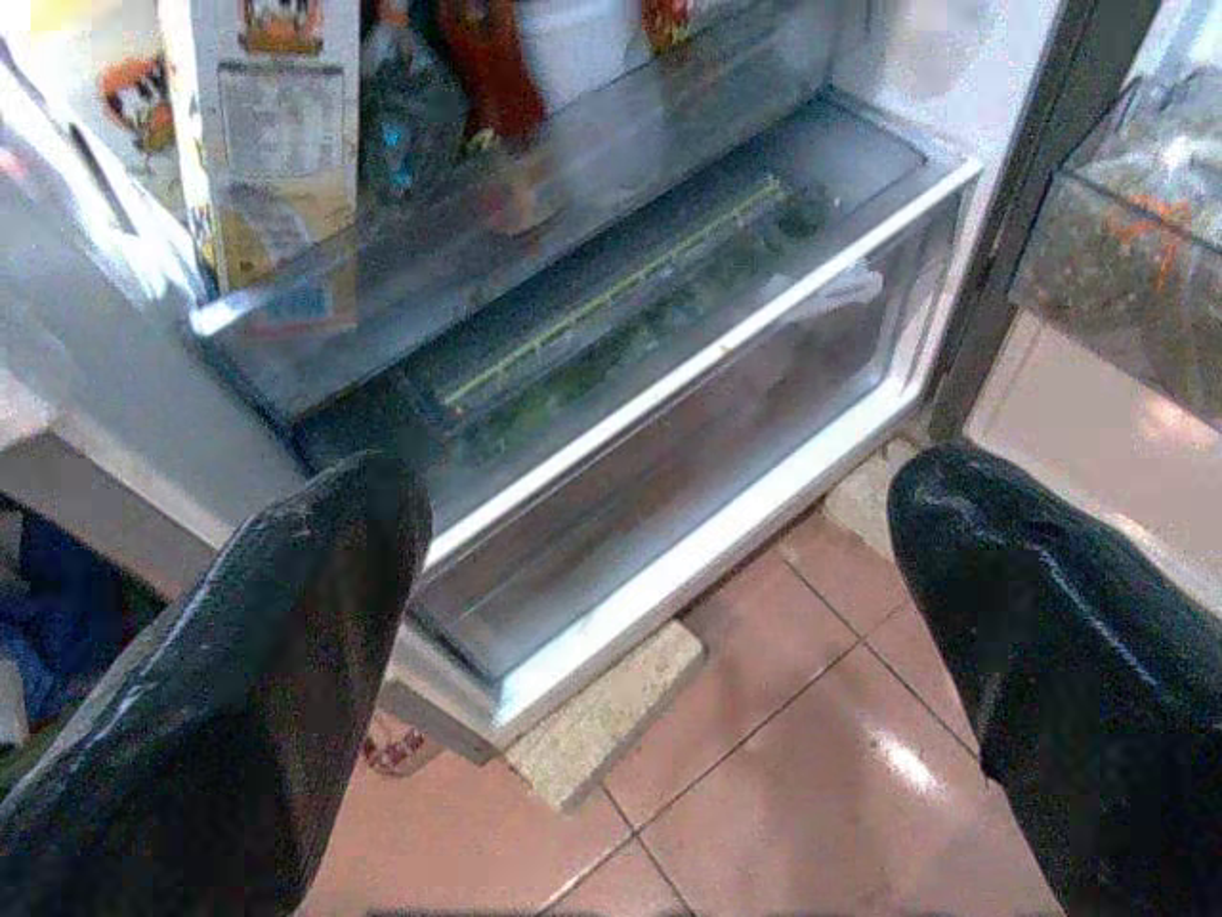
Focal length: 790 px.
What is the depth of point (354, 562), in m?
0.078
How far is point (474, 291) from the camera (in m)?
0.494
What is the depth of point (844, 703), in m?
0.760
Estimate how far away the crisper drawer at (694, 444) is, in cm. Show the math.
Real span ≈ 47.6 cm
Opposite edges: (448, 641), (949, 243)
Span in pixels = √((949 − 448)² + (641 − 243)²) = 640 px
Distance from the camera = focal length × real span / span in pixels = 790 × 47.6 / 640 = 58.8 cm
